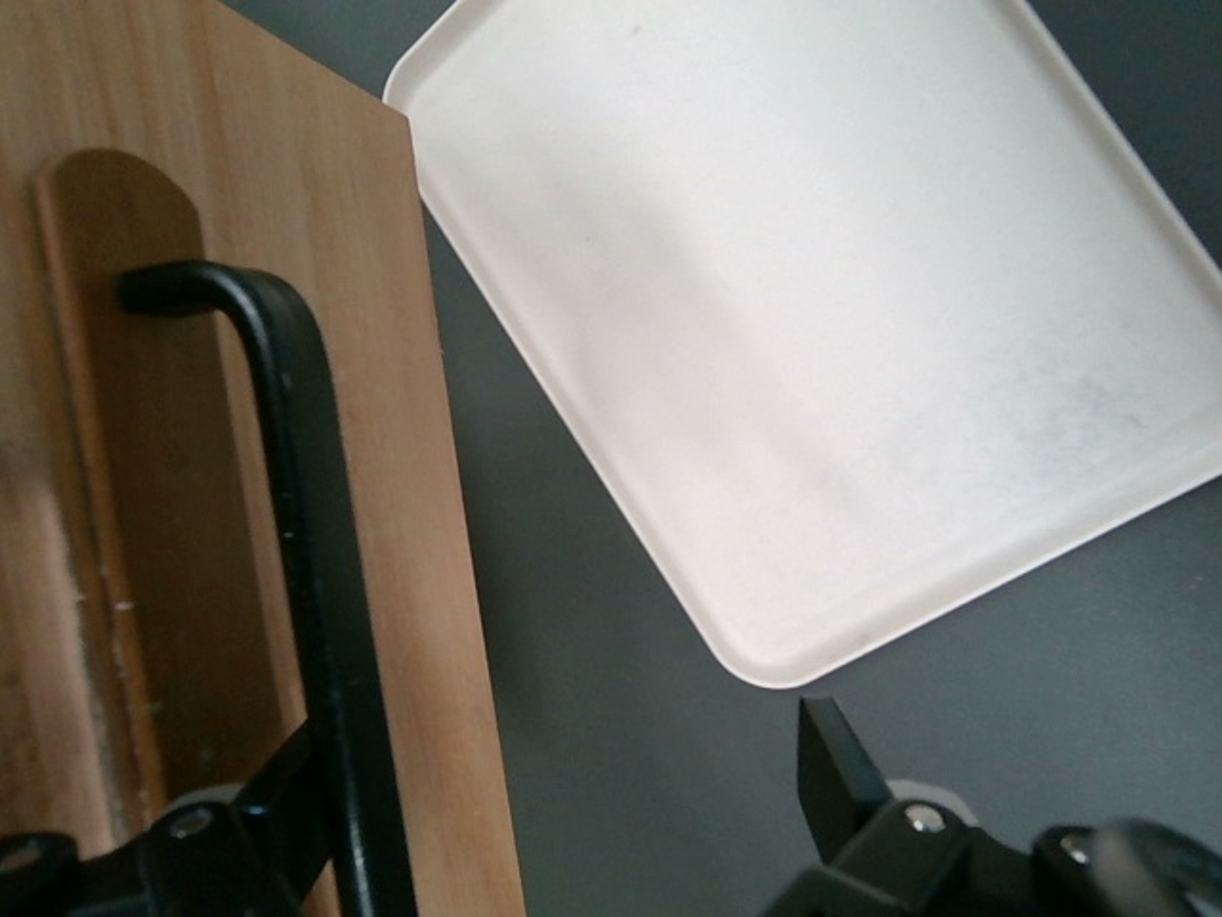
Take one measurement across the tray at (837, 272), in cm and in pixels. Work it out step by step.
Physical size ≈ 27.7 cm
Opposite edges: (562, 413), (1082, 81)
Apparent size = sqrt((1082 - 562)^2 + (413 - 81)^2) = 617 px
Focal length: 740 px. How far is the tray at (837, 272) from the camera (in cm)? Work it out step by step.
Depth = focal length * physical size / apparent size = 740 * 27.7 / 617 = 33.2 cm
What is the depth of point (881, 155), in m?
0.33
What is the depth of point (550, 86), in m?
0.38
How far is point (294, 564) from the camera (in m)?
0.12
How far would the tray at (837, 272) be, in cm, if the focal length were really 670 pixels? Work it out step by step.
Depth = focal length * physical size / apparent size = 670 * 27.7 / 617 = 30.1 cm
